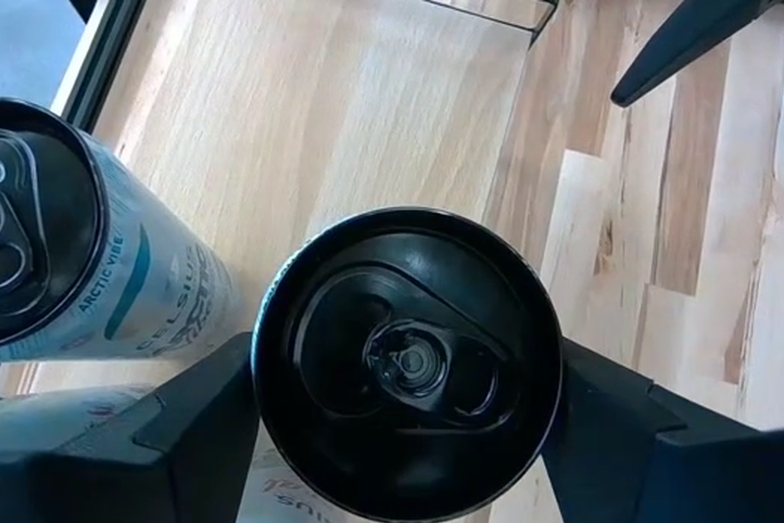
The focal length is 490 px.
Alignment to the can seen at (406, 336), two components please: lateral and vertical. Measure in mm. No need to be exact.
Right 3 millimetres and up 13 millimetres
Shift the hand to face the canned beverage seen at (32, 261): how much over and up or down? Measure in mm. No need to be exact.
Left 73 millimetres and up 24 millimetres
Find the distance between the can seen at (406, 336) and the camera. Measure in mm. No need to be exact.
Approx. 90 millimetres
